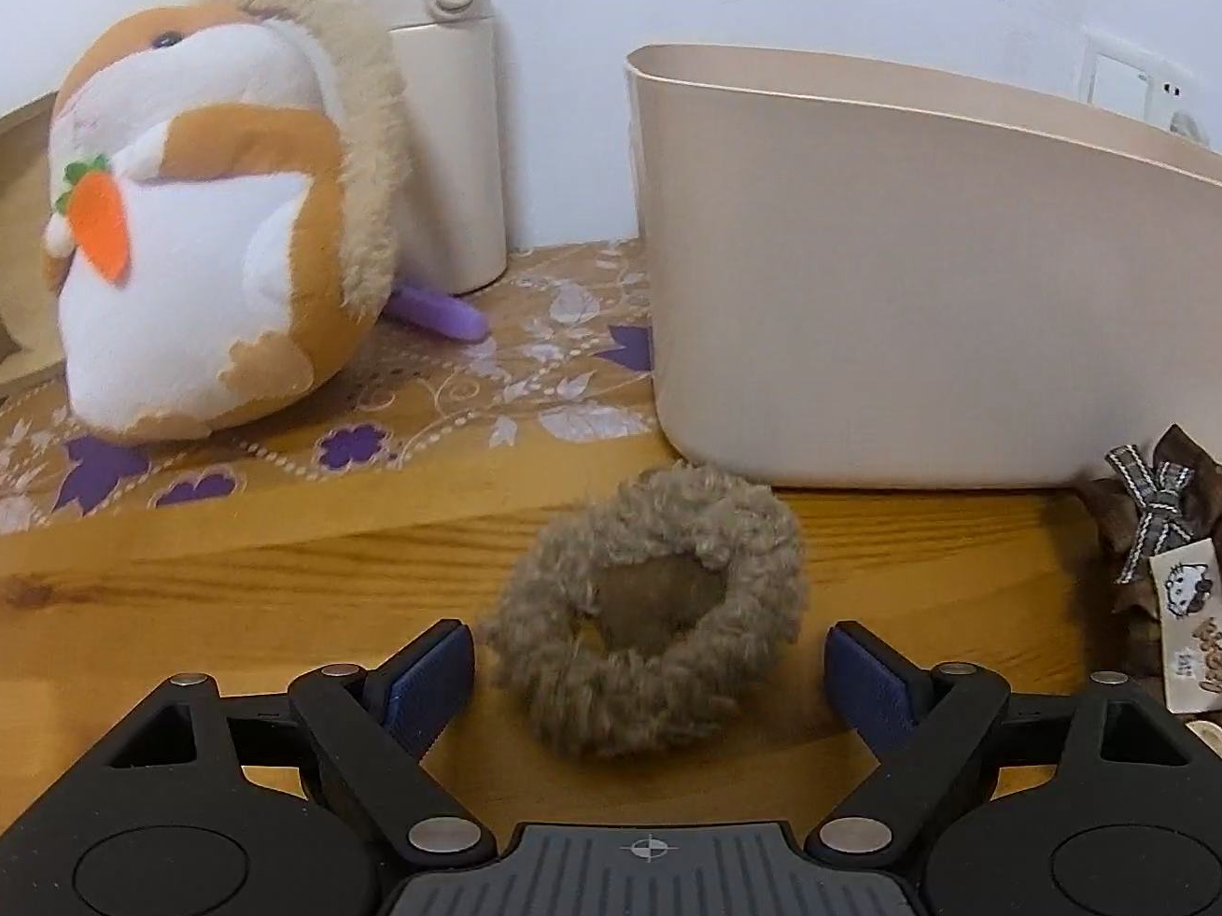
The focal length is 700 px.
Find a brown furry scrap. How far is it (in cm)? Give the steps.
Location: (650, 606)
Edges: (542, 737), (752, 484)
Size in the image = sqrt((752 - 542)^2 + (737 - 484)^2) = 329 px
Physical size: about 7.7 cm
Depth = focal length * physical size / size in the image = 700 * 7.7 / 329 = 16.4 cm
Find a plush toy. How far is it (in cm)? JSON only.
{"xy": [230, 160], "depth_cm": 17.5}
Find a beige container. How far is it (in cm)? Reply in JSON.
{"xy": [909, 277], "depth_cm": 15.7}
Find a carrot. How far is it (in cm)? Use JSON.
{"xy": [94, 205], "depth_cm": 16.1}
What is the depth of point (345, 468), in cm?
22.5
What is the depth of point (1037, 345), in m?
0.168
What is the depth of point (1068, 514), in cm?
20.9
